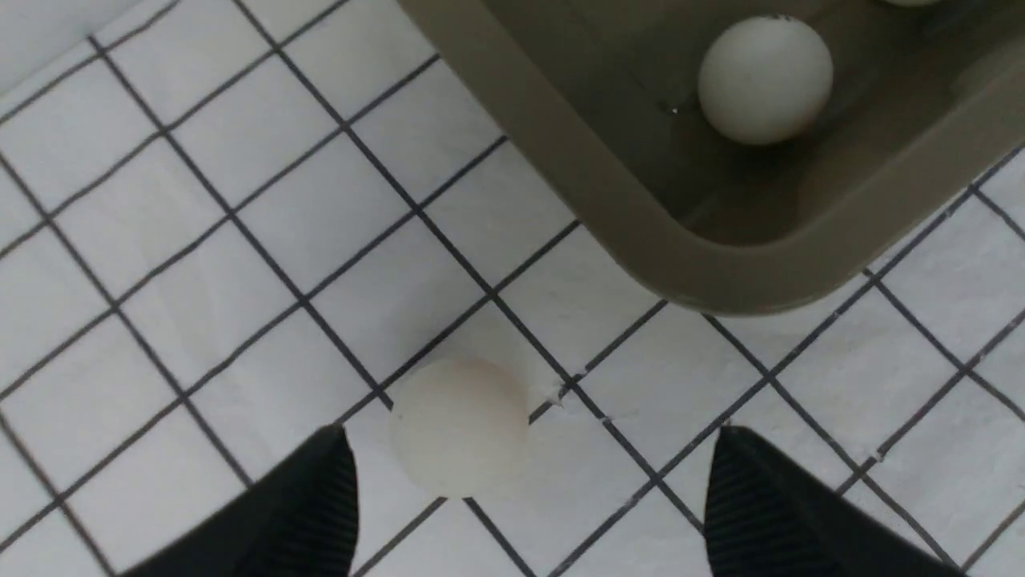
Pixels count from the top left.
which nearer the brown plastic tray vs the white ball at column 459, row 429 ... white ball
